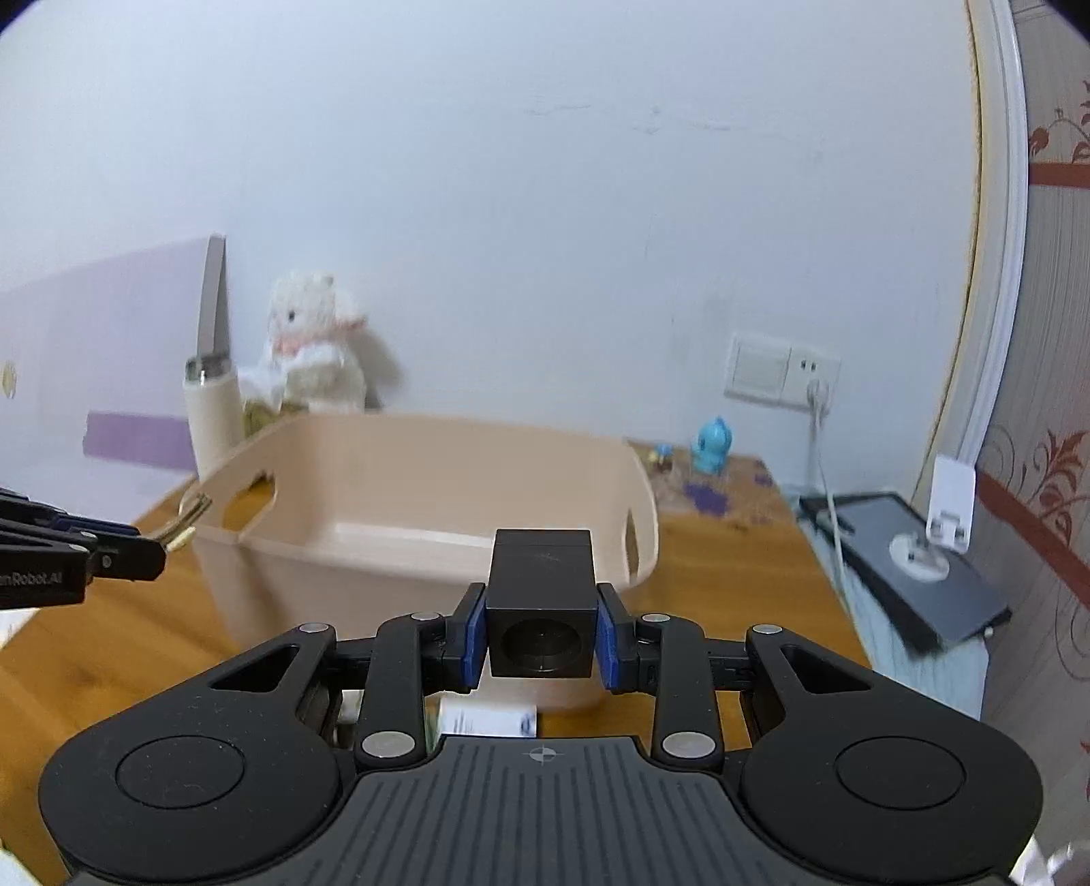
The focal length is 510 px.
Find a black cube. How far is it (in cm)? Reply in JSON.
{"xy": [543, 595], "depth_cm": 12.6}
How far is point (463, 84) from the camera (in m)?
0.519
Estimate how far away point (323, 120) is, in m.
0.545
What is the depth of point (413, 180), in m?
0.587
